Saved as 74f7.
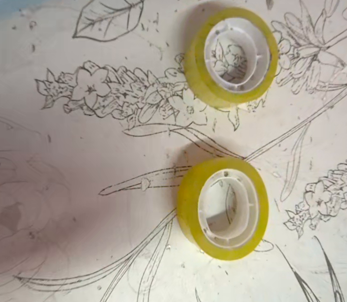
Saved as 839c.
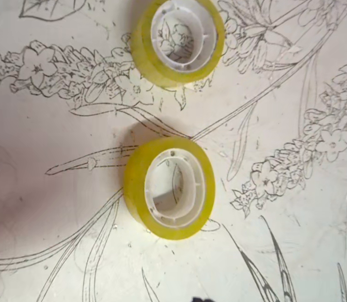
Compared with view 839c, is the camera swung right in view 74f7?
no
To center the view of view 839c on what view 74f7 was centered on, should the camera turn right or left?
left
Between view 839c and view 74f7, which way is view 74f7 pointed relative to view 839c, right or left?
left
